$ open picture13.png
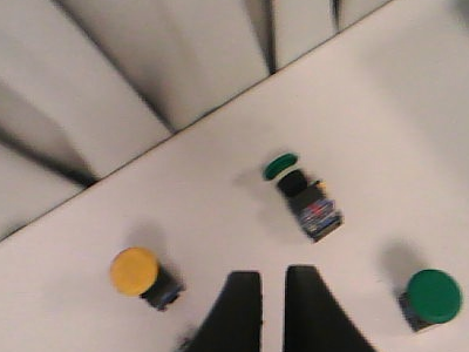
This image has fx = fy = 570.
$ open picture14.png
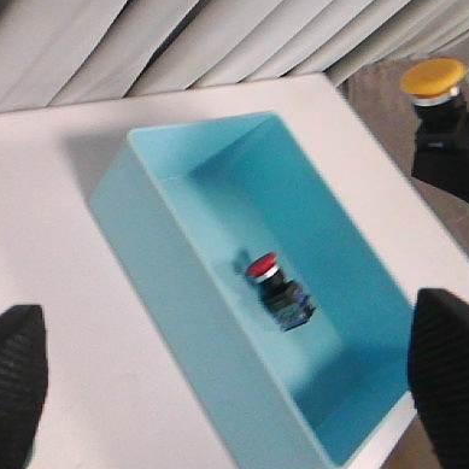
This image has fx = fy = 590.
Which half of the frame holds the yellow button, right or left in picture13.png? left
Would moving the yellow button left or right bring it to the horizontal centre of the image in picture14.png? left
